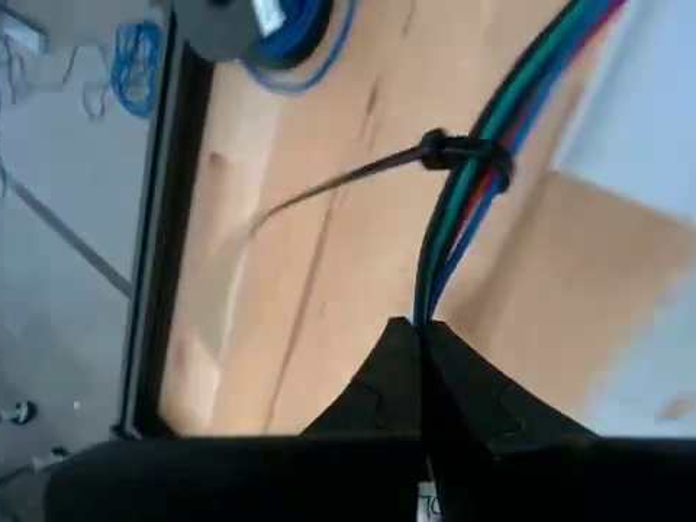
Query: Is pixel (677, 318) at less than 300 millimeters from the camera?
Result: yes
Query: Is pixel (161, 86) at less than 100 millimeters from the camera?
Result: no
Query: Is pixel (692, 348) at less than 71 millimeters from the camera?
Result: no
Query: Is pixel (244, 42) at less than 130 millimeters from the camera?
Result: no
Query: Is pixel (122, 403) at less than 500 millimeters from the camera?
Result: yes
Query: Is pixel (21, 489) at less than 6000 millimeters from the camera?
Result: yes
